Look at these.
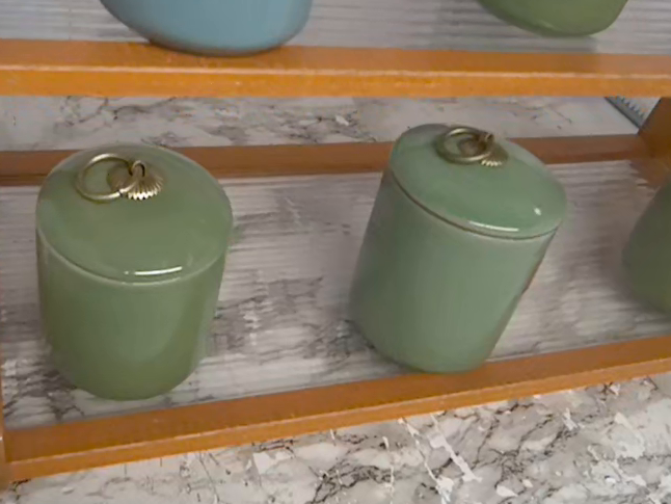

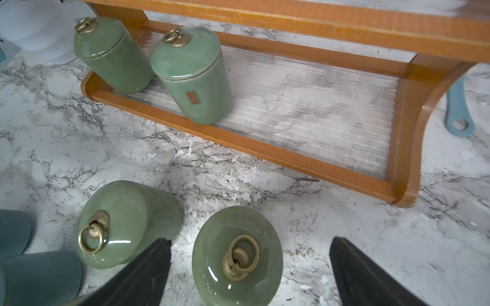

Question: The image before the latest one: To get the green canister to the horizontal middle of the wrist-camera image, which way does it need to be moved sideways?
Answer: left

